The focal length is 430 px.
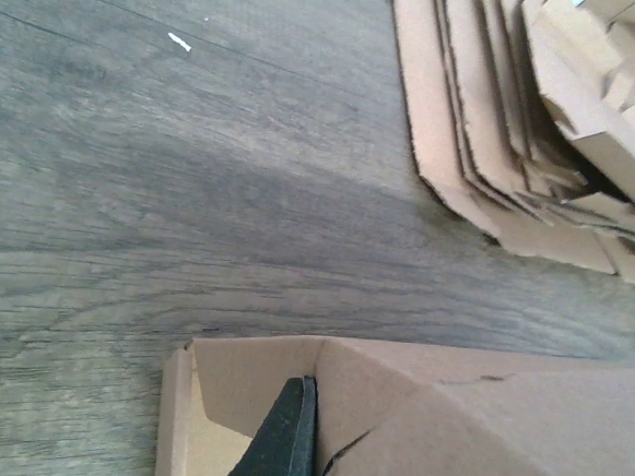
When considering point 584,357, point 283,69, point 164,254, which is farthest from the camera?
point 584,357

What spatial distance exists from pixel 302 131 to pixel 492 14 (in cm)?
29.5

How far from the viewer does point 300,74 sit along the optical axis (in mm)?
292

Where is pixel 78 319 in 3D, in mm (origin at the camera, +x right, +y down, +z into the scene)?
(-100, 34, 176)

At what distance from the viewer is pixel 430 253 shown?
29.9 centimetres

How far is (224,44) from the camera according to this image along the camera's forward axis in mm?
267

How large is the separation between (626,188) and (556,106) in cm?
9.1

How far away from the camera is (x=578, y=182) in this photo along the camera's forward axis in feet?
1.251

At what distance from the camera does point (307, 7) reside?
1.051 feet

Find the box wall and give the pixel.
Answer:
[422,407]

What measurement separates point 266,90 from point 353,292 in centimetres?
13.8

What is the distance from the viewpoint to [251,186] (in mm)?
242

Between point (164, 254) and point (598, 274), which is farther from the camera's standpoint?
point (598, 274)

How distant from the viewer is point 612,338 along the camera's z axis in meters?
0.388

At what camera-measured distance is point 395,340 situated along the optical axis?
258 mm

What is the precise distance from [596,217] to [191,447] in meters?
0.357

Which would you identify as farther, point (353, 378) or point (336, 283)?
point (336, 283)

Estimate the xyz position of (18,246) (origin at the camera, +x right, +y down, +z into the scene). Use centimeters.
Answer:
(-12.3, 0.3, 17.4)
